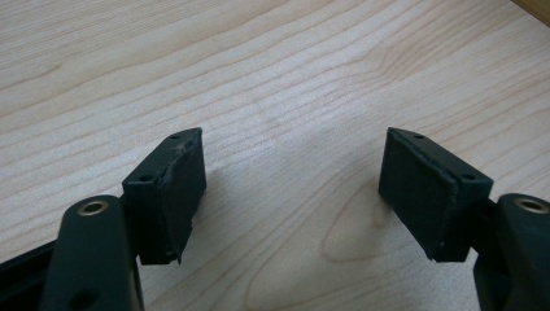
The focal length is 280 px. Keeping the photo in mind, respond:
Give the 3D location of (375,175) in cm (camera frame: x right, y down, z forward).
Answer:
(3.8, 0.8, 10.7)

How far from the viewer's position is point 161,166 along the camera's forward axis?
69mm

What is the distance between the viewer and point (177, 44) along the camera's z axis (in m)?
0.135

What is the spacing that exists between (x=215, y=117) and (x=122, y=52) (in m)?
0.060

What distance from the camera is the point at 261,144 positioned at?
11.2 centimetres

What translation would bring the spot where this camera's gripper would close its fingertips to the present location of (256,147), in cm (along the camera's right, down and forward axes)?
(-1.7, -0.5, 0.0)

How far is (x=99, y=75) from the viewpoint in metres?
0.126

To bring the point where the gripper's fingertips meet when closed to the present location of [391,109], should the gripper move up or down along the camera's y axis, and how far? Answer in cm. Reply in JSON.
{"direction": "up", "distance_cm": 2.2}

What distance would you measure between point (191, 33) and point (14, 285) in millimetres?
120

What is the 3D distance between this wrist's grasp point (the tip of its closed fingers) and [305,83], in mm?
37

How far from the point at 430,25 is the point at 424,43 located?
1.4cm

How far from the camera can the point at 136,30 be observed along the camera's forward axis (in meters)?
0.139

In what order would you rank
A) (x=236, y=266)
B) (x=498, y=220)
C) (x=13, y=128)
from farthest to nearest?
(x=13, y=128) → (x=236, y=266) → (x=498, y=220)

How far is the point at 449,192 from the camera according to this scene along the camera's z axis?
0.065 meters

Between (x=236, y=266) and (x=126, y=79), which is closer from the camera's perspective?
(x=236, y=266)

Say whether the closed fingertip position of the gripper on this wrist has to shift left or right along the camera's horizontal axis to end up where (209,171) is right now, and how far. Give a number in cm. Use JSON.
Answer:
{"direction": "left", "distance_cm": 3.5}

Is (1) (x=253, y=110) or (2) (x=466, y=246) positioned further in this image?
(1) (x=253, y=110)

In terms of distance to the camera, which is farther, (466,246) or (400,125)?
(400,125)

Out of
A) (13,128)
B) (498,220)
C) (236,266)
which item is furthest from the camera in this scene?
(13,128)

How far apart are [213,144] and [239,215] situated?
0.101ft

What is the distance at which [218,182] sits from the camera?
0.105 meters

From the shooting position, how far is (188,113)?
11.8 centimetres

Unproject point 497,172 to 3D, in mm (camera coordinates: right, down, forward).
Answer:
(86, 7, 109)

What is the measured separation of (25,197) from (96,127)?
1.36 inches

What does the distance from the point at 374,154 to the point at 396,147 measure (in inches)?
1.01

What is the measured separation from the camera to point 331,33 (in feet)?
0.459

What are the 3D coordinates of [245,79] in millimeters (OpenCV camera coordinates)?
(-13, -34, 126)
